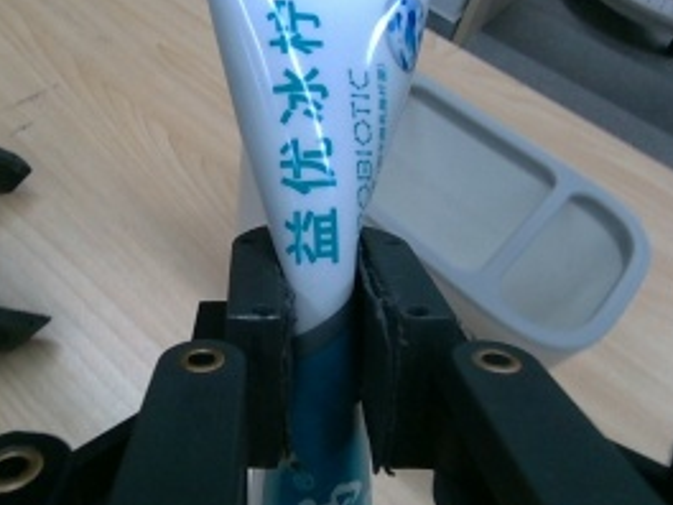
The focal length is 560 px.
What depth does the camera see point (174, 457) at?
Answer:
It's about 5.2 cm away.
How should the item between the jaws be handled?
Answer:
Hold it with a gentle grip, since squeezing too hard could push out its contents.
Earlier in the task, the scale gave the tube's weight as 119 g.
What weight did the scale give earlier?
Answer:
119 g
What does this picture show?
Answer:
A black gripper holds a white and blue toothpaste tube above a wood-grain surface, with a grey and white divided container behind it.
camera to point (223, 182) distance pls
Answer:
Looks like 32.5 cm.
